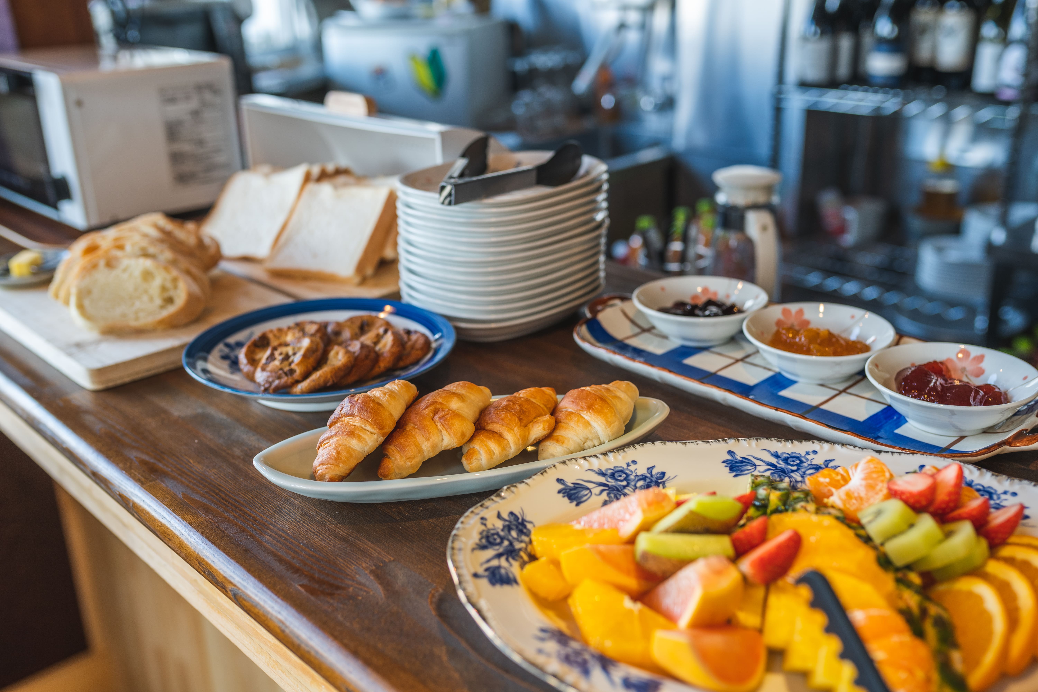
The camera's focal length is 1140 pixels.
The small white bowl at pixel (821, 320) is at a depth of 0.891 metres.
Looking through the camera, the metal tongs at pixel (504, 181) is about 0.931 metres away.
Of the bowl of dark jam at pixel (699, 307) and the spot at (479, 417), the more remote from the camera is the bowl of dark jam at pixel (699, 307).
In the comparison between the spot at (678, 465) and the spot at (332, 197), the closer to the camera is the spot at (678, 465).
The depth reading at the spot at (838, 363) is 0.818 metres.
